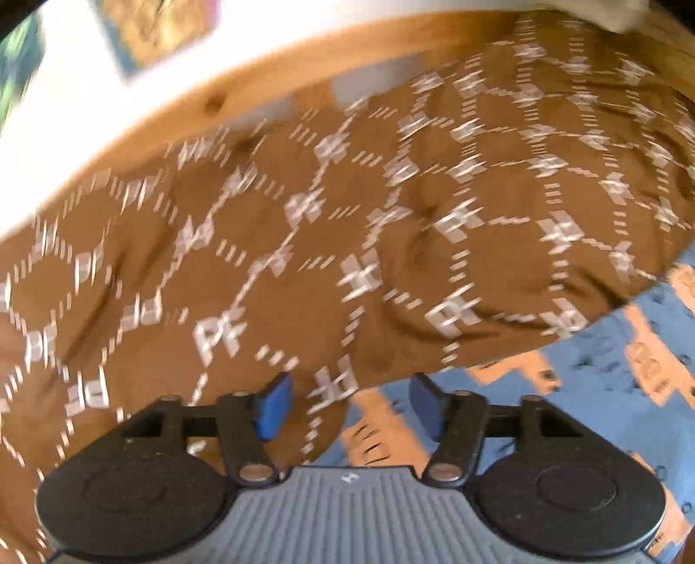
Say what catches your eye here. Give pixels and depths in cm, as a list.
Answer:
- brown bedspread [303,260]: 22.3 cm
- pants [599,390]: 15.6 cm

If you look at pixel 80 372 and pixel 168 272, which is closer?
pixel 80 372

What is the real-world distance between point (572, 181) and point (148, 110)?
0.407 m

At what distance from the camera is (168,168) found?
0.231 m

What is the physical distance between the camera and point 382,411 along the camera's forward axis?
0.576 ft

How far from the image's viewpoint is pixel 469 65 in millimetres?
287

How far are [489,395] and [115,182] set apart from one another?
326mm

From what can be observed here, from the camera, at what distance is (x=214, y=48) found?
0.270m

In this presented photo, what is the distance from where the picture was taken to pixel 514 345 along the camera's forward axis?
0.182 meters

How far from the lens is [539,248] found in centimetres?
19.2

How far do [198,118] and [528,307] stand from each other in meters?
0.344

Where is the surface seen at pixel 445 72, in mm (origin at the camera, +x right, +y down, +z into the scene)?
(111, -276, 305)

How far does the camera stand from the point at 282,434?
17.0 cm

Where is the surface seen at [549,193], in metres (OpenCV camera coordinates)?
(0.152, -0.083, 0.206)

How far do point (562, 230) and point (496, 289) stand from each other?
0.072 metres

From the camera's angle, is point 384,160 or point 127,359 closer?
point 127,359

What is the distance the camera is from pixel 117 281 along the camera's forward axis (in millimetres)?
184

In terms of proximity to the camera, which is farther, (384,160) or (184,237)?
(384,160)
